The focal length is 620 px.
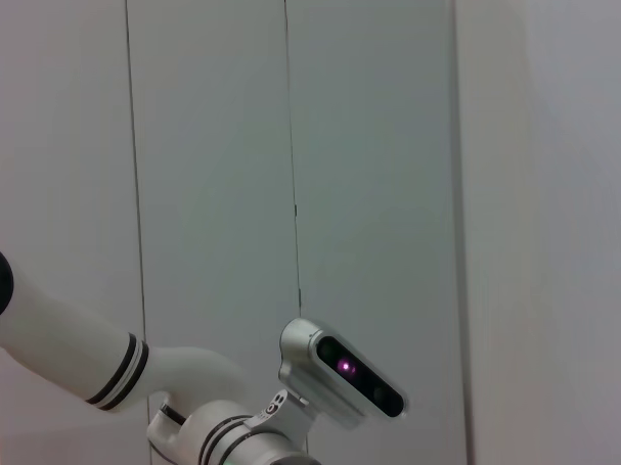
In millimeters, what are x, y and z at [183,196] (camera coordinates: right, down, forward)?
(-297, -84, 1458)

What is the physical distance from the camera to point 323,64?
1355 millimetres

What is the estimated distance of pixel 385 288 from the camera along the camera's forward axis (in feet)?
4.746

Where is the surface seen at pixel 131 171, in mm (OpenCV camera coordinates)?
(-417, -143, 1454)

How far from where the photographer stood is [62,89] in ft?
4.715

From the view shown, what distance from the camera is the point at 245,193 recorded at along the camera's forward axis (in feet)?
4.743

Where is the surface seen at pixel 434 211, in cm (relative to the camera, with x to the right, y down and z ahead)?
(27.7, -4.8, 138.3)

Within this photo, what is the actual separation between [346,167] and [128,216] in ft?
1.731

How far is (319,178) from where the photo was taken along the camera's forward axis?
55.73 inches

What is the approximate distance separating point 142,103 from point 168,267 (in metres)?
0.387

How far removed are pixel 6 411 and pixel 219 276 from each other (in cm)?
62.8

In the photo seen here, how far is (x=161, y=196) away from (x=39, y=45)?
0.430 m

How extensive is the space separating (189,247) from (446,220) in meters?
0.604

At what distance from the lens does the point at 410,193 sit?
1.384 meters

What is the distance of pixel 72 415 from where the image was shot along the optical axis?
153.8 centimetres

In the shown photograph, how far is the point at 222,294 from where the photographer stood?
4.918 feet

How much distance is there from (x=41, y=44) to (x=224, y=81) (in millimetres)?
423

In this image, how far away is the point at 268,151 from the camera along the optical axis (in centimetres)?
142.2
